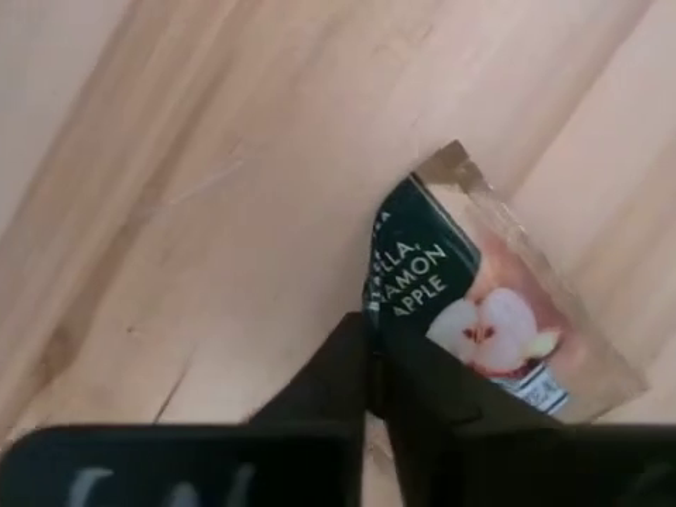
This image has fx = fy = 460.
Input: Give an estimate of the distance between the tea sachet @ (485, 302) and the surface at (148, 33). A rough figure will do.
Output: 3 inches
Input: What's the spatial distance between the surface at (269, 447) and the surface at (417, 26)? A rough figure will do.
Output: 3 inches
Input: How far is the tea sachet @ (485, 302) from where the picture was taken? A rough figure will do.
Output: 3 inches
